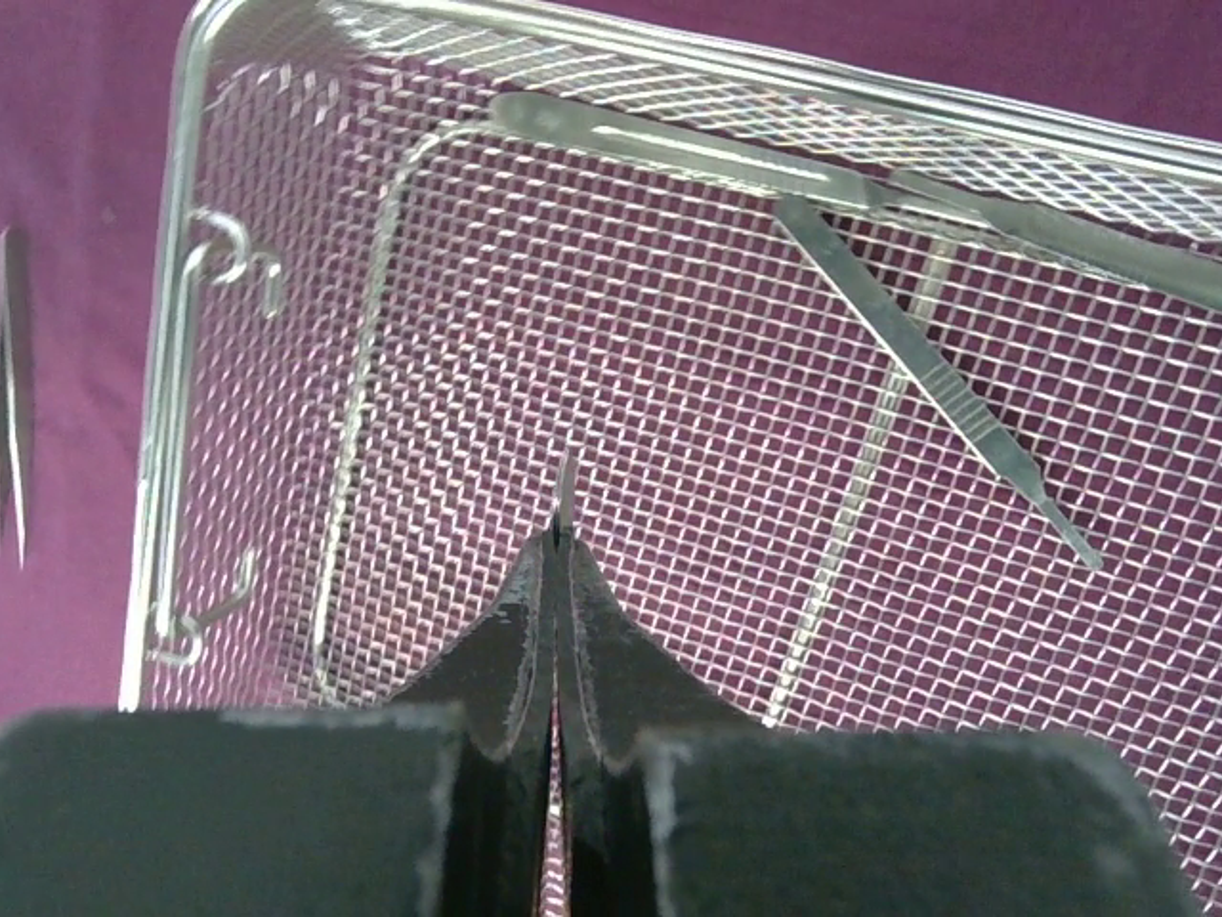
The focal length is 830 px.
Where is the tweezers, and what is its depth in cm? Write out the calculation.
Pixel: (14, 367)
Edge pixels: (10, 510), (16, 228)
Apparent size = sqrt((16 - 10)^2 + (510 - 228)^2) = 282 px
True size: about 11.1 cm
Distance from the camera = focal length * true size / apparent size = 830 * 11.1 / 282 = 32.7 cm
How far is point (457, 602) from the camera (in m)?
0.274
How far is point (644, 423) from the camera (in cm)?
24.4
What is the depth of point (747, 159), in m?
0.216
